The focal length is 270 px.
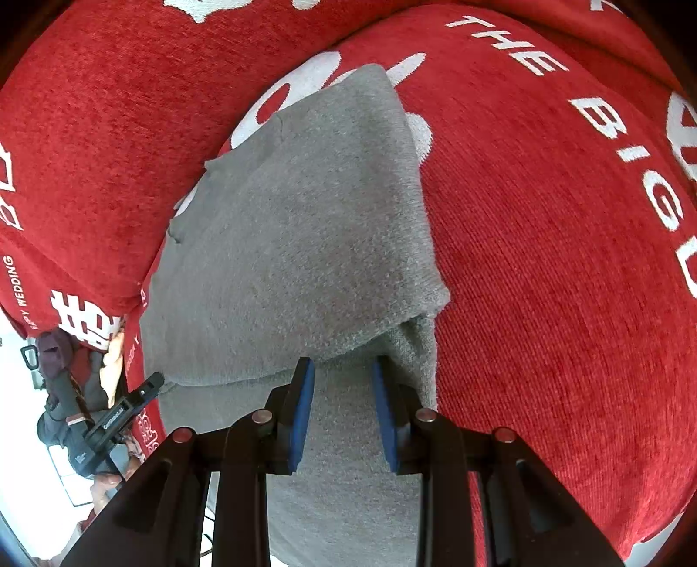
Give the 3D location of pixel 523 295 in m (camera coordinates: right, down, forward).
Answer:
(0.081, -0.001, 0.100)

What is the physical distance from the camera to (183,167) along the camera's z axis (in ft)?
0.815

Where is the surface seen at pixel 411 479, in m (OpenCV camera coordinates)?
(0.037, 0.095, 0.114)

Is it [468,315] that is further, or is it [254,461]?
[468,315]

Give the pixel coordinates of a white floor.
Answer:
(18, 393)

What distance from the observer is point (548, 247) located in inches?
3.69

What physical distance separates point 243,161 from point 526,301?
24.1 centimetres

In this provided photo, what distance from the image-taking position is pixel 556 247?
0.301 feet

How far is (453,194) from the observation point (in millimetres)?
123

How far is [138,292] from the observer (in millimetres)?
492

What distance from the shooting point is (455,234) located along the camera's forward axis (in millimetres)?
121

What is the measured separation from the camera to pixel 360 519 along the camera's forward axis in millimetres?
130

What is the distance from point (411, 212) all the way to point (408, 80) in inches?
4.50

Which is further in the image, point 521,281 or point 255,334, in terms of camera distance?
point 255,334

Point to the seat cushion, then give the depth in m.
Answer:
(545,262), 0.095 m

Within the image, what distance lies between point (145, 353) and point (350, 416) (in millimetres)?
406

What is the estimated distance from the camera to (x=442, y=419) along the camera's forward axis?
76mm

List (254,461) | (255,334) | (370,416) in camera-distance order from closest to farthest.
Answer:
(254,461), (370,416), (255,334)

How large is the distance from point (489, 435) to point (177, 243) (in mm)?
389
